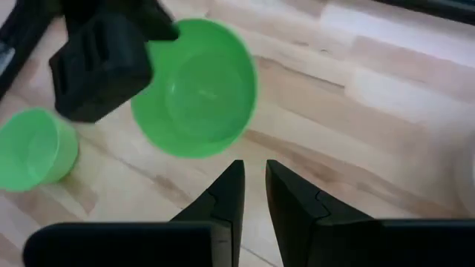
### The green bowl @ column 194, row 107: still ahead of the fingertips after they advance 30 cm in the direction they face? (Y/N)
N

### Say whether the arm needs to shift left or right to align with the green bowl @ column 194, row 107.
left

